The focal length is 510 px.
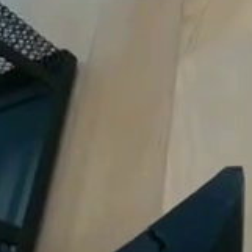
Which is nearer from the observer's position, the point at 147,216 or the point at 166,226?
the point at 166,226

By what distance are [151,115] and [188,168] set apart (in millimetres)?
32

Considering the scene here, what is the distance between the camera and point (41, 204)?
7.86 inches

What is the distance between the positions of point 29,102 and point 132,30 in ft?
0.177

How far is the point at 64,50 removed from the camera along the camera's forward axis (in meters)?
0.233

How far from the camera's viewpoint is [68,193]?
19.5cm

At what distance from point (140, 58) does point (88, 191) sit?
58 mm

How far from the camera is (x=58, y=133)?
0.216m

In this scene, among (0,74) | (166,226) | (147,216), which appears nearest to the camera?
(166,226)

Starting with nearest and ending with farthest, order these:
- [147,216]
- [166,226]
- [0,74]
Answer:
[166,226], [147,216], [0,74]

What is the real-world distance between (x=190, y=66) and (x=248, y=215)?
0.221 feet

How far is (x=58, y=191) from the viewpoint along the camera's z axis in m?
0.199

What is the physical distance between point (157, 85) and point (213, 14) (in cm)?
3.6

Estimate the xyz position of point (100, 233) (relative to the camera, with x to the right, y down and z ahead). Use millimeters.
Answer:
(-7, 35, 176)

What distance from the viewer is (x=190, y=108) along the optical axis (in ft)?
0.585

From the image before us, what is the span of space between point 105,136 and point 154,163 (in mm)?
29

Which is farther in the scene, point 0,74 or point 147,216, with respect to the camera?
point 0,74

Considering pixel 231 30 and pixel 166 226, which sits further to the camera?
pixel 231 30

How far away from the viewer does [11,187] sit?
0.700ft

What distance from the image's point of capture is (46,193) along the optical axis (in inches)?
7.97

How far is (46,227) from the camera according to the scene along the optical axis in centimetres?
19.3

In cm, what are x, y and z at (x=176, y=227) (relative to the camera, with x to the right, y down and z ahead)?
(0.7, 1.5, 7.5)

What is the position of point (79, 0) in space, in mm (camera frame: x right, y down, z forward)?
(-22, -62, 264)
